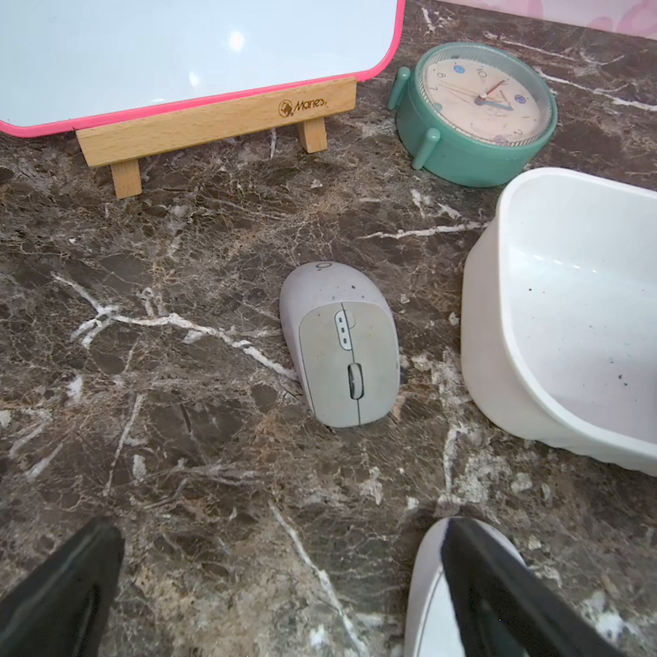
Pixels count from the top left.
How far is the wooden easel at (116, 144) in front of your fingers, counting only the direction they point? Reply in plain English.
The axial distance from the jaws to the wooden easel at (116, 144) is 187 millimetres.
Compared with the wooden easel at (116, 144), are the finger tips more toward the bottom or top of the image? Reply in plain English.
The finger tips are nearer the bottom of the image than the wooden easel at (116, 144).
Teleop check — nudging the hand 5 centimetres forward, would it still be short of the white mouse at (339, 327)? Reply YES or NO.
YES
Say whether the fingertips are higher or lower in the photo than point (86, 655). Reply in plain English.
The fingertips are higher in the photo.
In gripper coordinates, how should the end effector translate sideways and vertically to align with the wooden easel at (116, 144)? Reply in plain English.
To center the wooden easel at (116, 144) on the tool axis, the gripper moves 101 millimetres to the left and 80 millimetres up.
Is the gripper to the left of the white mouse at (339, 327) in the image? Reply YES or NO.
YES
